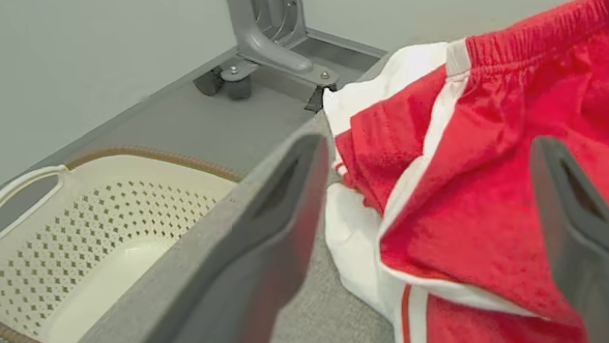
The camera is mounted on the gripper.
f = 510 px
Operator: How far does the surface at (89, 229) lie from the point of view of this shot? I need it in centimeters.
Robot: 70.6 centimeters
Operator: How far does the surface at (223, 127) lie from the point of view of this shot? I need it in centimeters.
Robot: 92.7 centimeters
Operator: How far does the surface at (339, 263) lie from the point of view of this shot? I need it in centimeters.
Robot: 25.2 centimeters
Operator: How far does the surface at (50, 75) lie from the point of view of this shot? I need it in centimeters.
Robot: 73.3 centimeters
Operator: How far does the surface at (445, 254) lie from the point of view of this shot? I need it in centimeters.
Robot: 18.0 centimeters
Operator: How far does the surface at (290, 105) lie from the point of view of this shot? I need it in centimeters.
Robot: 94.3 centimeters
